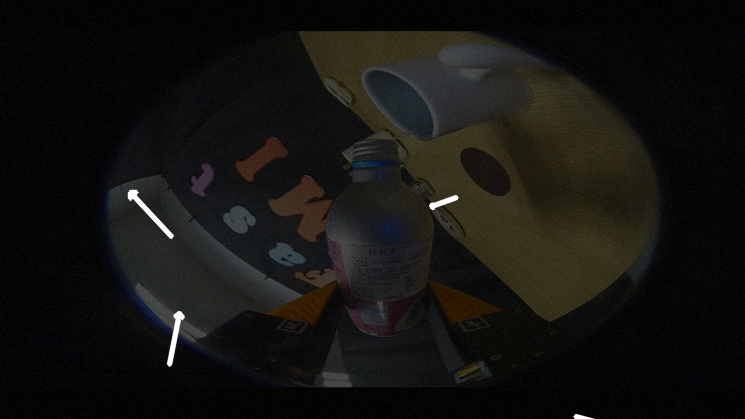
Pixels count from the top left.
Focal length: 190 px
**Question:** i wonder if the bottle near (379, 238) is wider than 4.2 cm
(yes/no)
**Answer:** Yes

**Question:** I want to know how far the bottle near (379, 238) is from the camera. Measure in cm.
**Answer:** 8.9

